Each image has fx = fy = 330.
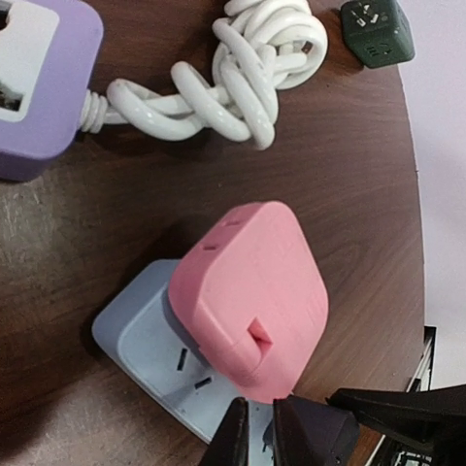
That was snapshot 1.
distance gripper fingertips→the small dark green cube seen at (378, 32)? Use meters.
0.300
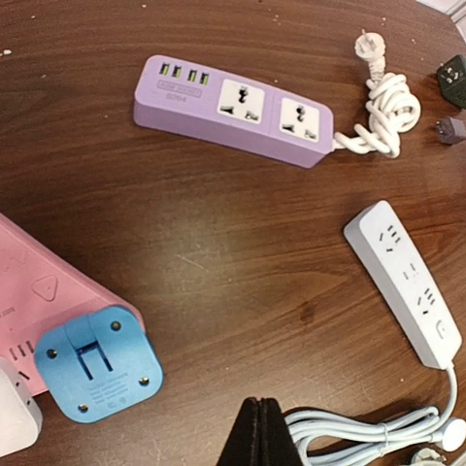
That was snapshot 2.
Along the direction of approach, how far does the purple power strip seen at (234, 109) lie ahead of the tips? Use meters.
0.185
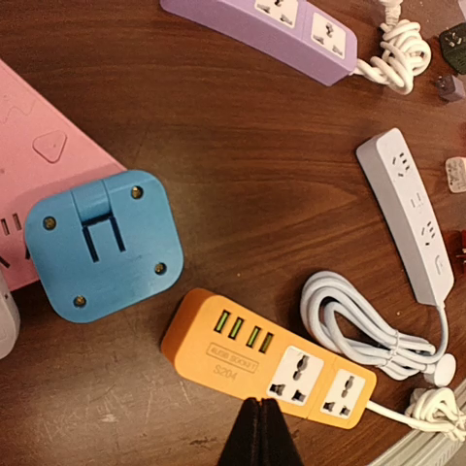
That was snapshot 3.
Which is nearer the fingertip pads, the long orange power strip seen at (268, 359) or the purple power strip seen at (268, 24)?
long orange power strip
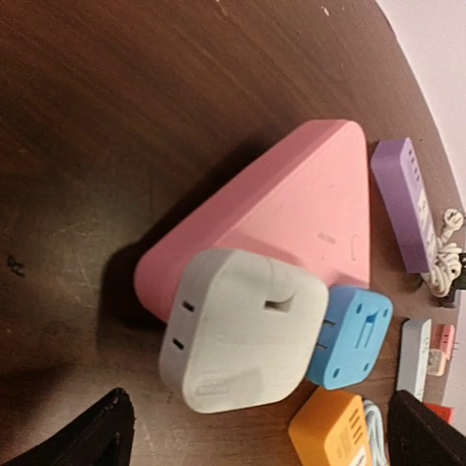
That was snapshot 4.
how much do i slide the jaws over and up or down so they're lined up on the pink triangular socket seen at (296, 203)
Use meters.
0.015 right and 0.046 up
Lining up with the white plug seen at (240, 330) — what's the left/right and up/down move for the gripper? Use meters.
0.007 left and 0.018 up
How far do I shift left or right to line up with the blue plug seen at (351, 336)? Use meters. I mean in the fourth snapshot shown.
0.047 right
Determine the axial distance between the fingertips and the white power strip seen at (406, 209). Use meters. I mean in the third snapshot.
0.184
